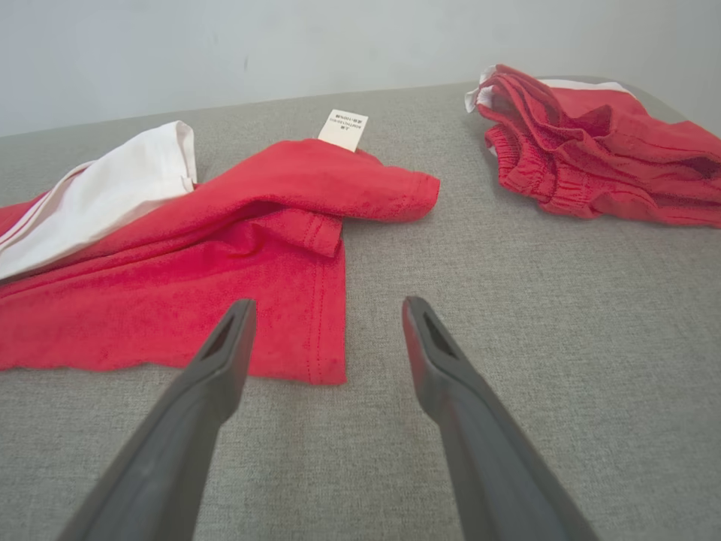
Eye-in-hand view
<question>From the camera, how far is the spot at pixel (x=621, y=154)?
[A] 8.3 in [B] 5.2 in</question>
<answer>[A]</answer>
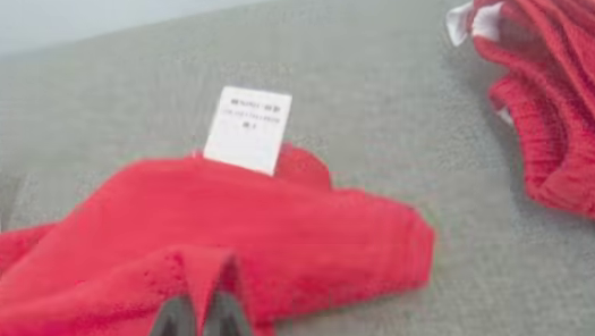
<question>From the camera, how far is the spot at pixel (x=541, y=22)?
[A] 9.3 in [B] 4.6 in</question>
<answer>[A]</answer>
